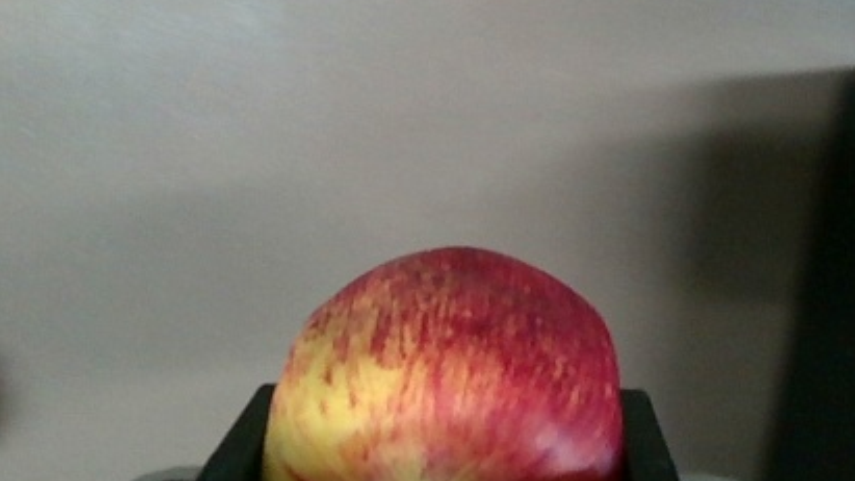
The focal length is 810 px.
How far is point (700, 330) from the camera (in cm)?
33.0
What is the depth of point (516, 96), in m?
0.311
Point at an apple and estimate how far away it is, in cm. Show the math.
Location: (446, 434)
Edge pixels: (265, 441), (620, 441)
Span in pixels = 620 − 265 = 355 px
Actual span ≈ 5.5 cm
Depth = focal length × actual span / span in pixels = 810 × 5.5 / 355 = 12.5 cm
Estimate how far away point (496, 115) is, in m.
0.312
